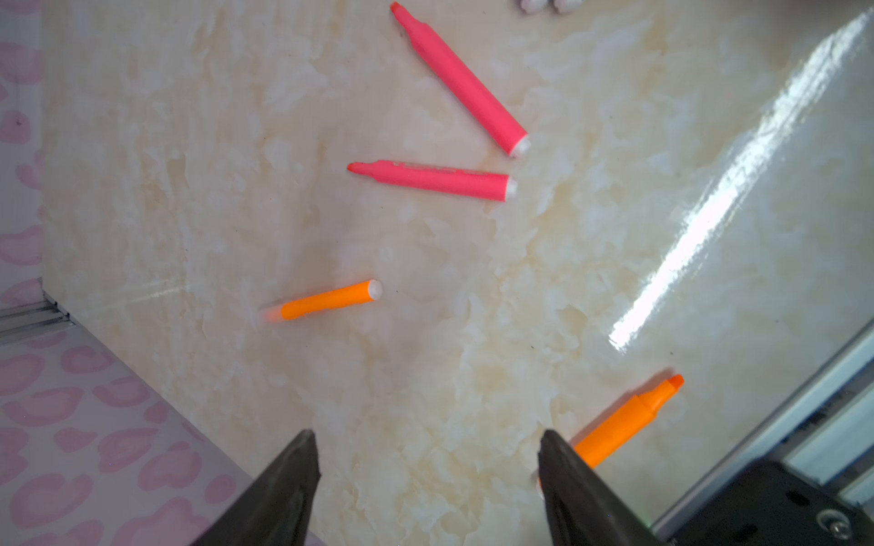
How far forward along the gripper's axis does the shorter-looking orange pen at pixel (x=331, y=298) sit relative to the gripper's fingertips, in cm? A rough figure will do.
15 cm
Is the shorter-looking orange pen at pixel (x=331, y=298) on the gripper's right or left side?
left
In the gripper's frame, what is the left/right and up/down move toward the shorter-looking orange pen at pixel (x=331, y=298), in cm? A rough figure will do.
7 cm to the left, then 4 cm down
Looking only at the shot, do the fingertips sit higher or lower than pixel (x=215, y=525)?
higher
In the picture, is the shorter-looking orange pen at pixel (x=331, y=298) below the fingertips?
no
